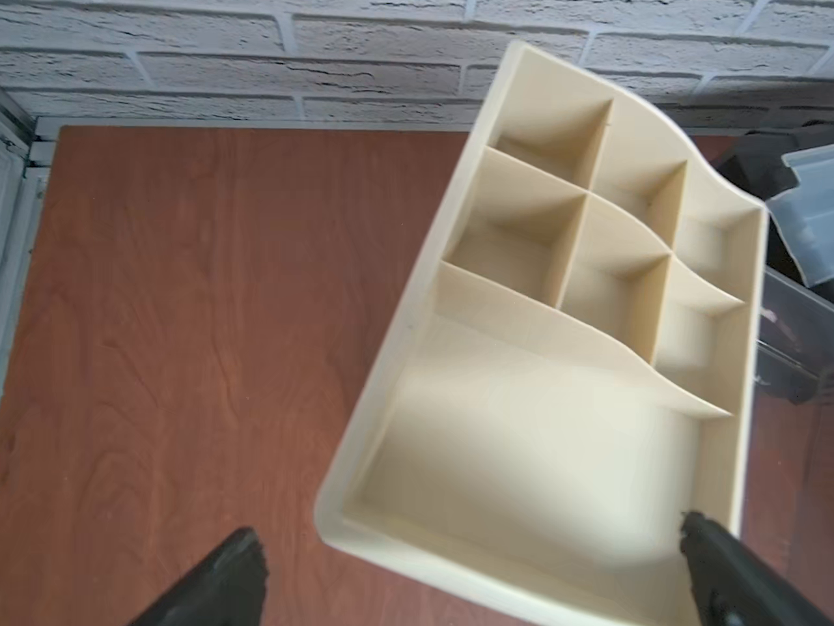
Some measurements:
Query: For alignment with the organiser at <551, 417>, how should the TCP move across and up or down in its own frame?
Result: Move 0.032 meters right and 0.048 meters down.
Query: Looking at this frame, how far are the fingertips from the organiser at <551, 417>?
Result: Close to 0.105 meters.
